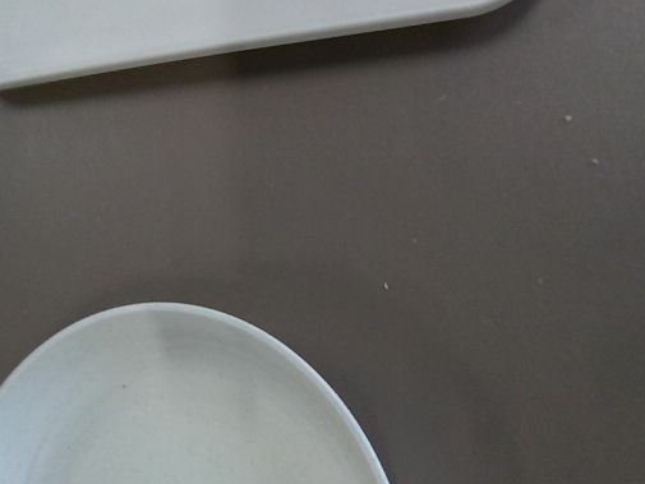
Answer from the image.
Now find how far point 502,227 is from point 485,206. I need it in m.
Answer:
0.011 metres
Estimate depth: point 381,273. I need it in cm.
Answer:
24.9 centimetres
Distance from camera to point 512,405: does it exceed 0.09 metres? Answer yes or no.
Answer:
Yes
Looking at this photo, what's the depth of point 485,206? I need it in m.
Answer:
0.235 metres
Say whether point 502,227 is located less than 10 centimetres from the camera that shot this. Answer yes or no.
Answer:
No
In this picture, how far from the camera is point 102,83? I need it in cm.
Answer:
31.8 centimetres
